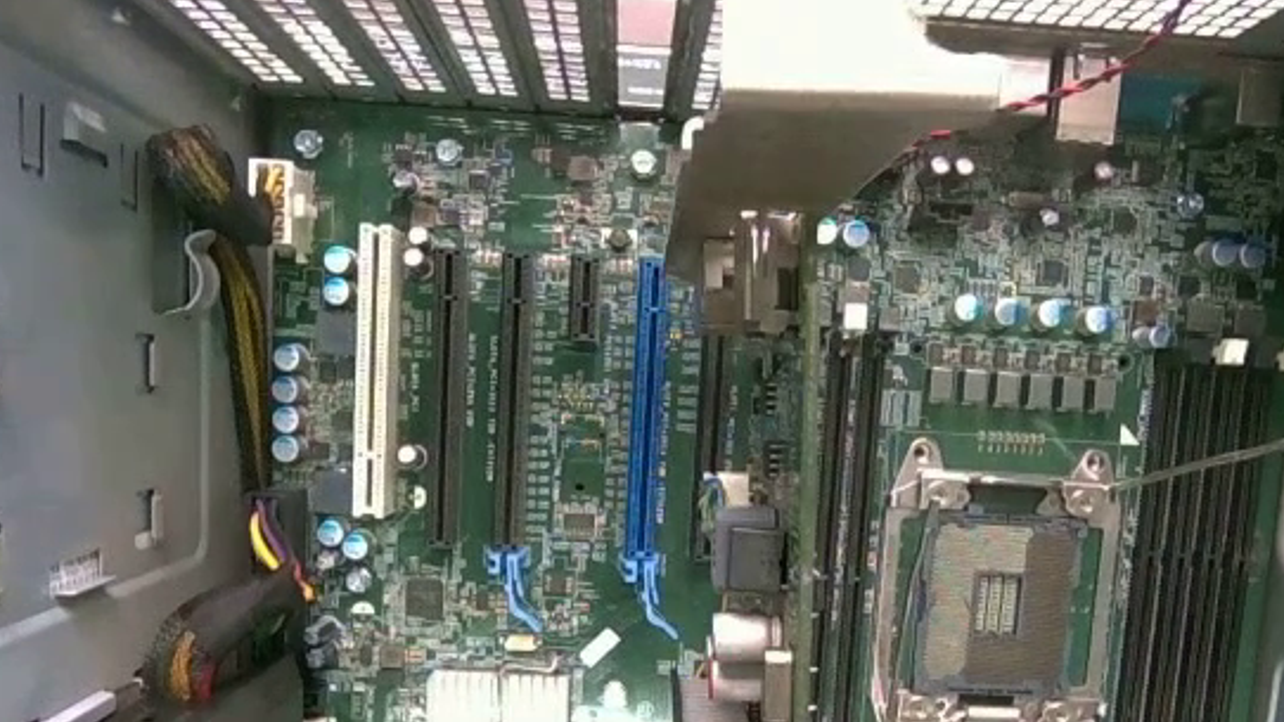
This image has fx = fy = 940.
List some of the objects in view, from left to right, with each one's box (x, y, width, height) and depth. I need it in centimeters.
- black cable bundle: [140, 502, 175, 201]; 22.5 cm
- black cable bundle: [147, 125, 125, 365]; 21.2 cm
- white PCI slot: [353, 225, 52, 293]; 26.9 cm
- black RAM slot: [429, 249, 40, 298]; 27.6 cm
- black RAM slot: [493, 253, 42, 296]; 28.3 cm
- black RAM slot: [566, 256, 33, 87]; 27.6 cm
- blue PCIe slot: [621, 258, 59, 381]; 28.4 cm
- black RAM slot: [689, 334, 41, 227]; 28.6 cm

